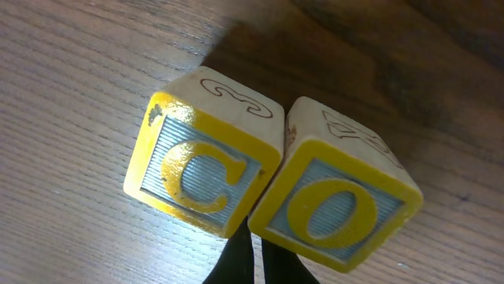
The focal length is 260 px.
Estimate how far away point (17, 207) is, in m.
0.116
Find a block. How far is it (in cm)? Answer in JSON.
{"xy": [209, 150], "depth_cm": 5.4}
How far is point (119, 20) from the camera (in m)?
0.075
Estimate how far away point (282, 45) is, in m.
0.072
